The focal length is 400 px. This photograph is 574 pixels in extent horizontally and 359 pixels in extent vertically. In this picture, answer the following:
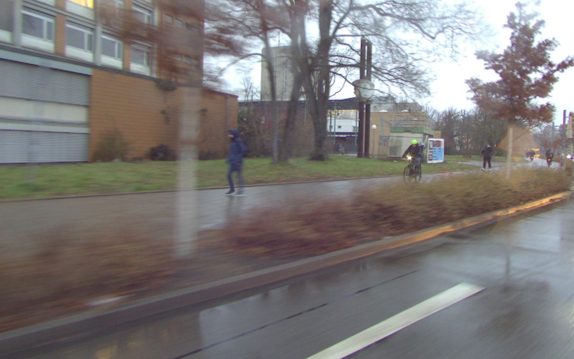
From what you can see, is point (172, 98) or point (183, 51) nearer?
point (183, 51)

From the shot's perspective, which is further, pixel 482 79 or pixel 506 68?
pixel 482 79

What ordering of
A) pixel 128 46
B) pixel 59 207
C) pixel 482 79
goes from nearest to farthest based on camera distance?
pixel 128 46
pixel 59 207
pixel 482 79

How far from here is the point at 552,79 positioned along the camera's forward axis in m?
12.7

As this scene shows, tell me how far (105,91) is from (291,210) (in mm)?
17777

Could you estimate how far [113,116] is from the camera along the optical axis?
21.5 m

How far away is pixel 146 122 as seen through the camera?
77.2 ft

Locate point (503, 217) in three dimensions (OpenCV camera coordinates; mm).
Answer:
(5599, 948, 10284)

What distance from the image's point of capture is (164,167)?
53.7 feet

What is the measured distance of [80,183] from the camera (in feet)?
33.7

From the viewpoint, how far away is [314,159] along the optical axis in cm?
2335

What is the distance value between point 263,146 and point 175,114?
7.41m

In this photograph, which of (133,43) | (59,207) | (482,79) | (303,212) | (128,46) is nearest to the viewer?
(128,46)

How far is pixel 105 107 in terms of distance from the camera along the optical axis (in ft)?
69.1

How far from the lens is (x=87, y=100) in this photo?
66.5 ft

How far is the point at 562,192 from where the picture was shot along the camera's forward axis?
45.6 feet

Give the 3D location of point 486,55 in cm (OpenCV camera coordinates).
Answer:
(680, -405, 1321)

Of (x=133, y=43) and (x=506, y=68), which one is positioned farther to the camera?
(x=506, y=68)

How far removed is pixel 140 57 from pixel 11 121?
1635 centimetres

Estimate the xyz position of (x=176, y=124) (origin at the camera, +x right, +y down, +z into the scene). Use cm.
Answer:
(-667, -320, 2385)

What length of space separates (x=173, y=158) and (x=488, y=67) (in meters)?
17.6

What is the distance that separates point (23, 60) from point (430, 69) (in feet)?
63.8

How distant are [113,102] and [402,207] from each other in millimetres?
18725
